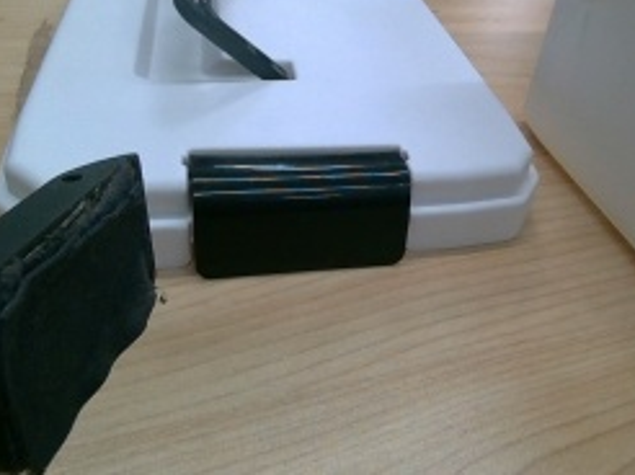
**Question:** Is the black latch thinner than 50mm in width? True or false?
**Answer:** true

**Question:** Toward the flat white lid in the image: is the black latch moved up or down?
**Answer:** up

